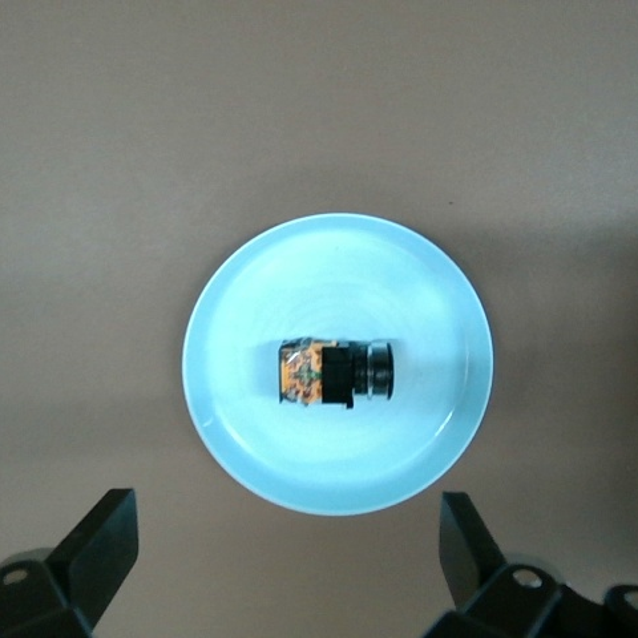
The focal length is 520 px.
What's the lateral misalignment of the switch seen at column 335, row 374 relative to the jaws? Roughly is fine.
2 cm to the right, approximately.
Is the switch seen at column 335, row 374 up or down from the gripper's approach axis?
It's up in the gripper's frame.
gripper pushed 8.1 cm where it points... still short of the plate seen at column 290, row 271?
yes
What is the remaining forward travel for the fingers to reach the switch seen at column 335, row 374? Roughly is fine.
Something like 13 cm.
